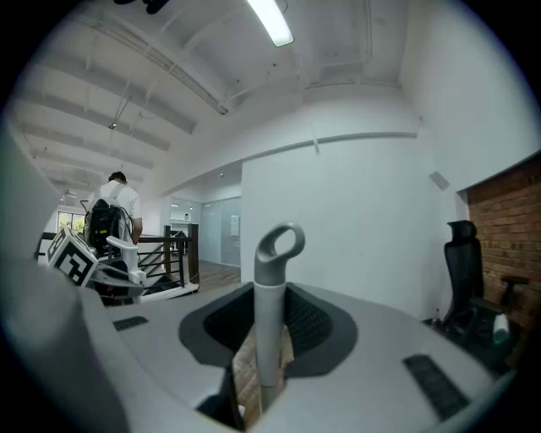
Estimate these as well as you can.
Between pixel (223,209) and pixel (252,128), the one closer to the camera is pixel (252,128).
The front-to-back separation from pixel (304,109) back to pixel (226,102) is 0.33 m.
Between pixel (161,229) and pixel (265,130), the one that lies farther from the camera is pixel (161,229).
